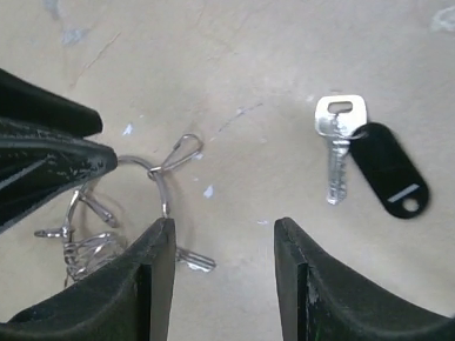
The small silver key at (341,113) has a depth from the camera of 229 mm.
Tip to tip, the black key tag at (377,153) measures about 48 mm.
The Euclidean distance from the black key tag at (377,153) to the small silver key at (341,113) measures 28 mm.
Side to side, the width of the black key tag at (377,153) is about 21 mm.
